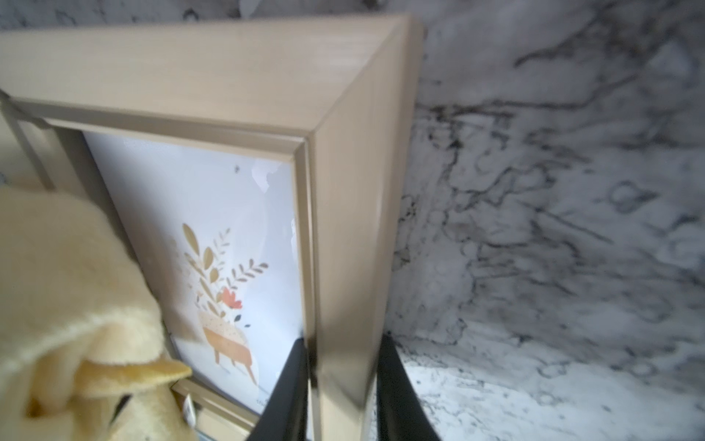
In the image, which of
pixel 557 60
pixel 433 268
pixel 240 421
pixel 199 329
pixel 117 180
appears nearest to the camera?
pixel 557 60

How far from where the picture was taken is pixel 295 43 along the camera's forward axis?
4.8 cm

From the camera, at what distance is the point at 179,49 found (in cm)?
5.6

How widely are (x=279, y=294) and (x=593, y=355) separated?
9.4cm

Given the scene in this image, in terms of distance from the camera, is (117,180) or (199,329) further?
(199,329)

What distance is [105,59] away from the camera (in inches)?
2.54

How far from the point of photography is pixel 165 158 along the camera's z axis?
0.266 ft

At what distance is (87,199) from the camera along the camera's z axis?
0.10 m

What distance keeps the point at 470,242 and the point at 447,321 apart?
0.092 feet

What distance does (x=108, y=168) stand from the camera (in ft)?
0.31

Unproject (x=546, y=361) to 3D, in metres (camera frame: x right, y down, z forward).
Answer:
(0.058, 0.039, 0.070)

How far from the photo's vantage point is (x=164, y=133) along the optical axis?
2.53 inches

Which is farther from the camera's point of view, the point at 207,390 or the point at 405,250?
the point at 207,390

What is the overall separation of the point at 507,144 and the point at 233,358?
5.73 inches

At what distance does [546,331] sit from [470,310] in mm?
19

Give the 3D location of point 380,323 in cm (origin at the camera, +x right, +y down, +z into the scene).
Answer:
(1.1, 3.1, 7.7)

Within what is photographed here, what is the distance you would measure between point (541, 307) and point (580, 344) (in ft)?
0.05

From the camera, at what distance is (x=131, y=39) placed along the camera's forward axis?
0.198 feet

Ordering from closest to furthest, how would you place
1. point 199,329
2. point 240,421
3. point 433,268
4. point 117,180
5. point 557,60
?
point 557,60 < point 433,268 < point 117,180 < point 199,329 < point 240,421

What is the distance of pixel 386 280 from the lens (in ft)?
0.23

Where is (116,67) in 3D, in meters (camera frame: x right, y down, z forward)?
(-0.059, -0.036, 0.064)

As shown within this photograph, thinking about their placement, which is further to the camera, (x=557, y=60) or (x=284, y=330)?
(x=284, y=330)

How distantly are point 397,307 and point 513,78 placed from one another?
63mm
